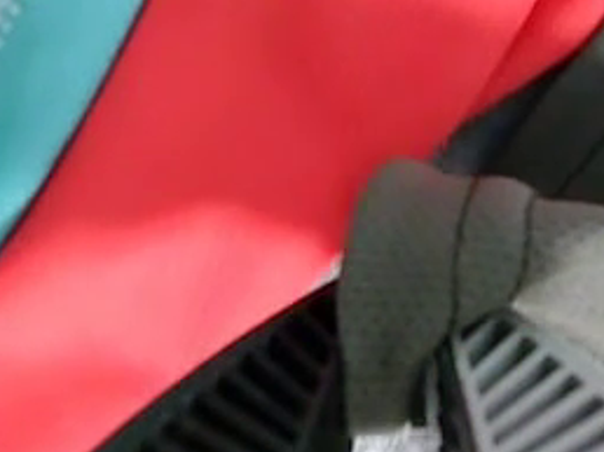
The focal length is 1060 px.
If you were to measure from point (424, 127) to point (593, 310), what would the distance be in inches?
1.24

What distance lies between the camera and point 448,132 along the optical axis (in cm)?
13.6

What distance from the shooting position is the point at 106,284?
13.6cm

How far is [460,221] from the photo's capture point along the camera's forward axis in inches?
4.93

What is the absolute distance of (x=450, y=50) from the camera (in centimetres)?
13.2

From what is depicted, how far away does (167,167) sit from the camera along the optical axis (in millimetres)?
135

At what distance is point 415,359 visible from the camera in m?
0.120

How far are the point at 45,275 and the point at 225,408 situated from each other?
4.2cm

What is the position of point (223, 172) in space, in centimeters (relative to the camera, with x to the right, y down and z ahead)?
(-1.0, -0.7, 13.5)

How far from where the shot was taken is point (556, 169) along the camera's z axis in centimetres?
14.3

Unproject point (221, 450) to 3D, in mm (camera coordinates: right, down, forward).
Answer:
(-7, 20, 99)

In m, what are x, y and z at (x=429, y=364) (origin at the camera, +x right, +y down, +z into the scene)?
(0.014, 0.016, 0.120)

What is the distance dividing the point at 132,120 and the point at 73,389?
3.5 cm

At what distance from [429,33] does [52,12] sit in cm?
4.6

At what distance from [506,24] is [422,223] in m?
0.028

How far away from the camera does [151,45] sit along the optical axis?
5.20 inches

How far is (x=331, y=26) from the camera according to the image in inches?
5.18

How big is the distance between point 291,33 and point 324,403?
47 millimetres
